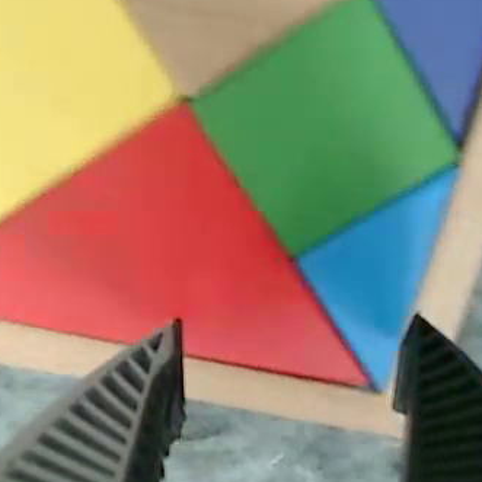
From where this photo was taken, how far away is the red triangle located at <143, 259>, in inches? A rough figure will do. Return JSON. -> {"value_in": 5}
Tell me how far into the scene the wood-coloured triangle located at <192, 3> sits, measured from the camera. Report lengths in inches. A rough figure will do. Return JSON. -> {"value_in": 4}
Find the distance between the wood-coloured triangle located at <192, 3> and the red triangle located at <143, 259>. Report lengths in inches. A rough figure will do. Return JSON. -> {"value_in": 2}
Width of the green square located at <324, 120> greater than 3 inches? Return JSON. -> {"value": false}
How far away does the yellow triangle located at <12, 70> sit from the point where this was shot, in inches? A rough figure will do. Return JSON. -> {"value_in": 5}
